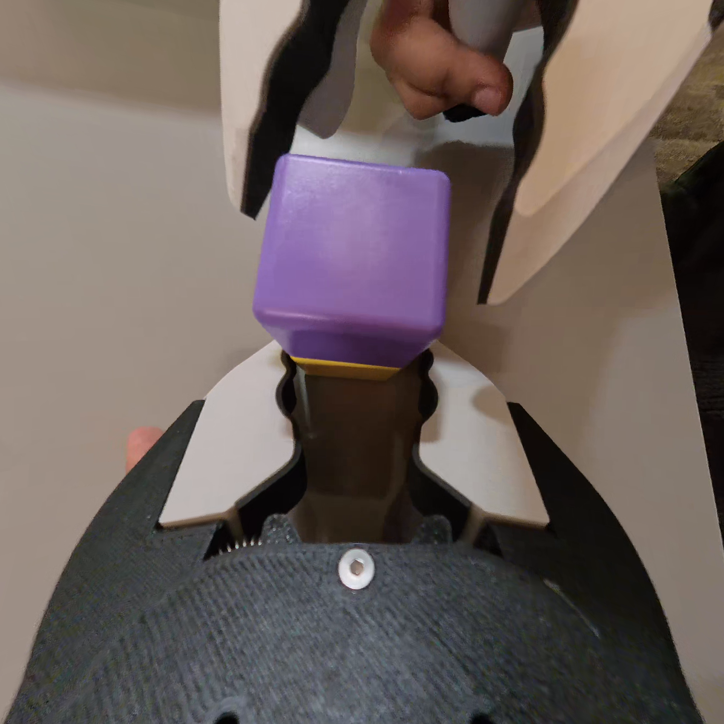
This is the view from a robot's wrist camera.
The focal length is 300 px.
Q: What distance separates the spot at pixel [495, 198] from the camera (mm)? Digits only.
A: 168
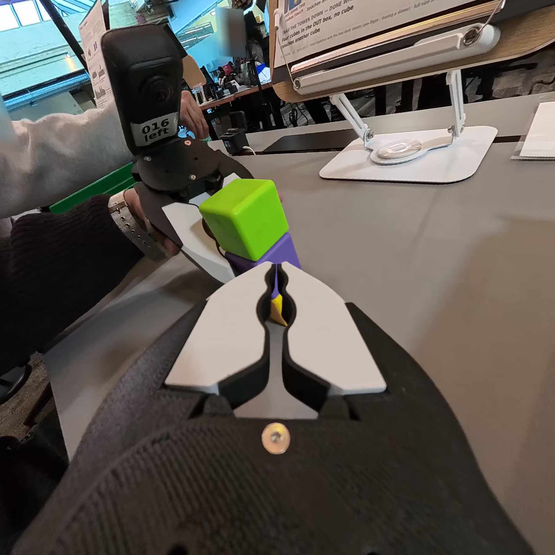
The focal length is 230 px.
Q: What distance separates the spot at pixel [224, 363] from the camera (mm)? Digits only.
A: 71
